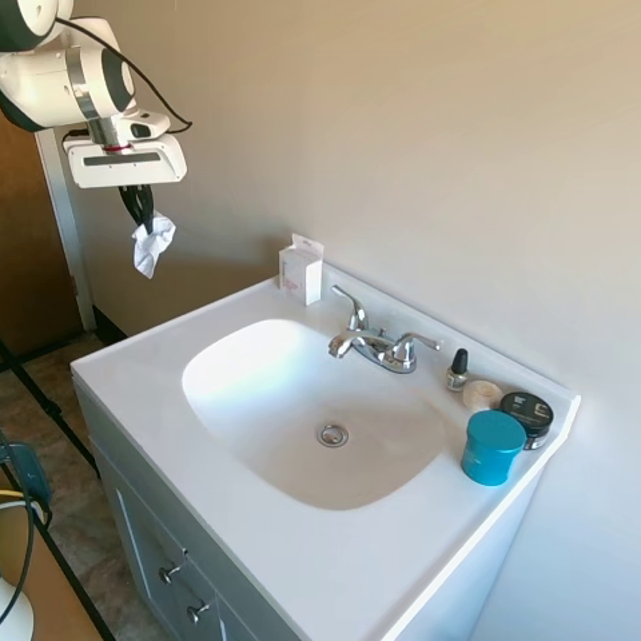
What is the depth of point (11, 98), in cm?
68.6
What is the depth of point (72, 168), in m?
0.902
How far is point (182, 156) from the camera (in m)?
0.893
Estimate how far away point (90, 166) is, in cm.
89.6
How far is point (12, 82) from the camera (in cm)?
66.5
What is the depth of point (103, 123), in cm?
82.3
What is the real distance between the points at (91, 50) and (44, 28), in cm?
19.9
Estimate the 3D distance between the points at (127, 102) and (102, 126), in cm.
9.5
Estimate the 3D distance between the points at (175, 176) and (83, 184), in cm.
17.4
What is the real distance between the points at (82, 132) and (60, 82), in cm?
17.9
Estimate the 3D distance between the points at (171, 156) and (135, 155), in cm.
6.6
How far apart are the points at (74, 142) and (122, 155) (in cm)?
8.9
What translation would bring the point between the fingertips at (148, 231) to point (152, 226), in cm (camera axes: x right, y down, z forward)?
0.8, -0.9, -0.3
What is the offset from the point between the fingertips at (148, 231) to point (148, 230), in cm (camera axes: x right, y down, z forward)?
0.4, 0.0, -1.4
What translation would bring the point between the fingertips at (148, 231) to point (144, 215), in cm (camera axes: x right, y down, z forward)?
0.2, -2.4, -3.1
